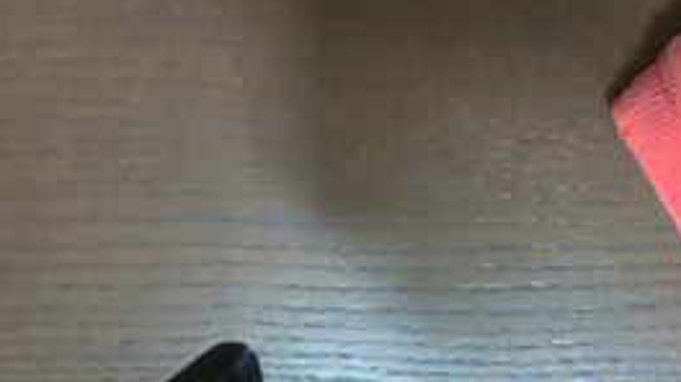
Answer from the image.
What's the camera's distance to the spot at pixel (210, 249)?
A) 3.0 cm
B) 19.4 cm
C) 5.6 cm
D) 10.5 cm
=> B) 19.4 cm
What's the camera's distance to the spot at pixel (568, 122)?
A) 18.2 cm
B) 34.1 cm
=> A) 18.2 cm
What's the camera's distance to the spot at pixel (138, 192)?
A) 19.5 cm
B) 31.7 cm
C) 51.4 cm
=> A) 19.5 cm
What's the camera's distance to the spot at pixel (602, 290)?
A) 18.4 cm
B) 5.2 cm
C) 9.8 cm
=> A) 18.4 cm
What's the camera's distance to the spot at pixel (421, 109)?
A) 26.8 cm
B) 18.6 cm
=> B) 18.6 cm
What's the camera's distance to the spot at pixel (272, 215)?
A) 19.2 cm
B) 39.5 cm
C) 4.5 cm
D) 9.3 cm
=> A) 19.2 cm
